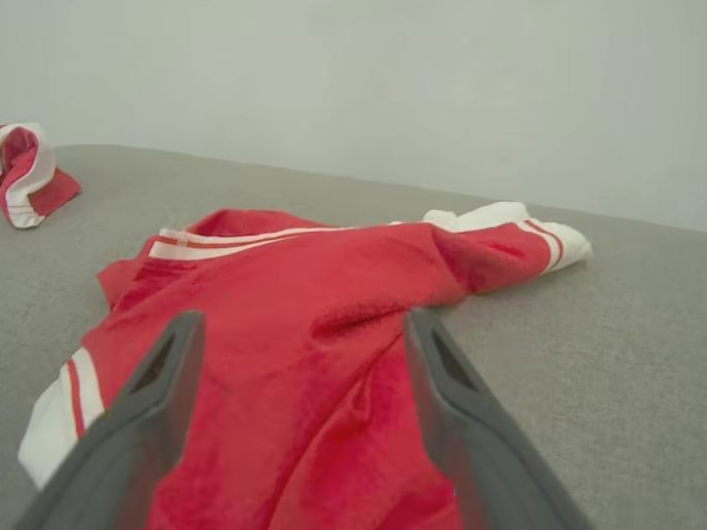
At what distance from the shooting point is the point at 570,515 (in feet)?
0.21

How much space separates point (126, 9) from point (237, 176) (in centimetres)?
37.4

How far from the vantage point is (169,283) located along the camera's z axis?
0.847ft

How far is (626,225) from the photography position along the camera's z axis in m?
0.41

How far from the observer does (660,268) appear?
1.129 ft

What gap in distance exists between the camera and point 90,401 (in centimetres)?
19.5

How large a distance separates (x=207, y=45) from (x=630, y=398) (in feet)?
2.07

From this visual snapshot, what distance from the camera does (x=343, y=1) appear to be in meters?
0.58

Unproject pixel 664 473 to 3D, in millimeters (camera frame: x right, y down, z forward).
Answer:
(131, 88, 208)

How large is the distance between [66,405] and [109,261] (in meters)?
0.16

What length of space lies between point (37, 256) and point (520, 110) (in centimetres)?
48.7

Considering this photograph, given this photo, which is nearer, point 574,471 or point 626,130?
point 574,471

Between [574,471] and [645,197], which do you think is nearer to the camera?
[574,471]

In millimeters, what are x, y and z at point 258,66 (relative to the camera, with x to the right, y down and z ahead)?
(-120, -249, 647)

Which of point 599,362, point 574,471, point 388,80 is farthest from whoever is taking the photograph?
point 388,80

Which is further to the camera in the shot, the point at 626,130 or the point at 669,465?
the point at 626,130

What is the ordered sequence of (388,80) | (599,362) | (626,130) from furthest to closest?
(388,80)
(626,130)
(599,362)

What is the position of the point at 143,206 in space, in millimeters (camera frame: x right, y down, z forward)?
(-178, -50, 419)

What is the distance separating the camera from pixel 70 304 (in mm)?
304

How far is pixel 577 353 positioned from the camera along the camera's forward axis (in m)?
0.27

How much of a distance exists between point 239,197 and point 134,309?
0.20 meters

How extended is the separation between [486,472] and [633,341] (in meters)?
0.24

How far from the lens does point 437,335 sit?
3.92 inches
